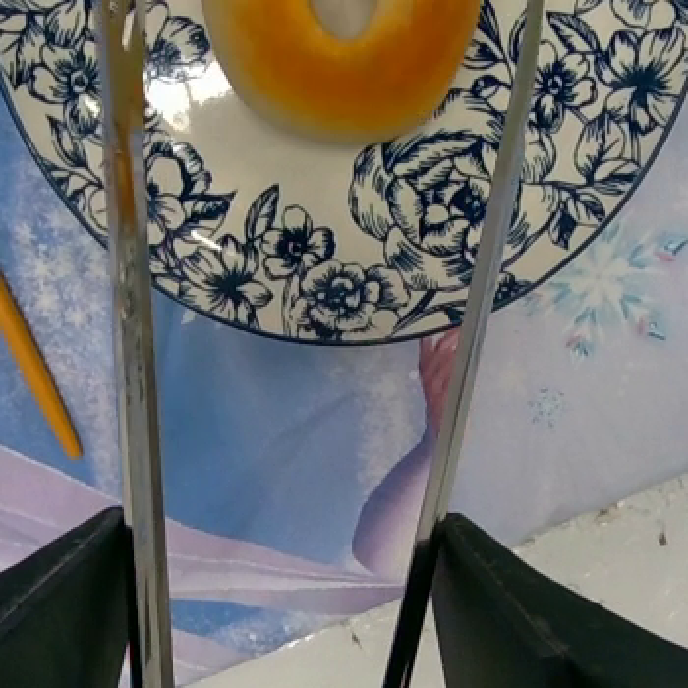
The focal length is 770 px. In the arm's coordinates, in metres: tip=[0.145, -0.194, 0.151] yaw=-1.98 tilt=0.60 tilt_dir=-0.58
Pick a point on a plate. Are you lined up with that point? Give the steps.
Plate: pixel (286, 236)
Spot straight below the gripper: (258, 374)
Gap right in the image ≈ 0.010 m
Gap up in the image ≈ 0.049 m
Image right, in the arm's axes = (cos(yaw), sin(yaw)) = (cos(-1.98), sin(-1.98)) = (-0.398, -0.917)
Image up, in the arm's axes = (-sin(yaw), cos(yaw)) = (0.917, -0.398)
Move = gap right × image right + gap up × image up = 0.010 × (-0.398, -0.917) + 0.049 × (0.917, -0.398) = (0.041, -0.029) m
New position = tip + move = (0.145, -0.194) + (0.041, -0.029) = (0.186, -0.223) m
Distance to move = √(0.041² + (-0.029)²) = 0.050 m
Lined up (within 0.02 m)? 0.050 ≥ 0.02, so no
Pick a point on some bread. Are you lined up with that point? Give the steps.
Bread: pixel (368, 89)
Spot straight below the gripper: (258, 374)
Gap right in the image ≈ 0.030 m
Gap up in the image ≈ 0.091 m
Image right, in the arm's axes = (cos(yaw), sin(yaw)) = (cos(-1.98), sin(-1.98)) = (-0.398, -0.917)
Image up, in the arm's axes = (-sin(yaw), cos(yaw)) = (0.917, -0.398)
Move = gap right × image right + gap up × image up = 0.030 × (-0.398, -0.917) + 0.091 × (0.917, -0.398) = (0.072, -0.064) m
New position = tip + move = (0.145, -0.194) + (0.072, -0.064) = (0.217, -0.258) m
Distance to move = √(0.072² + (-0.064)²) = 0.096 m
Lined up (within 0.02 m)? 0.096 ≥ 0.02, so no
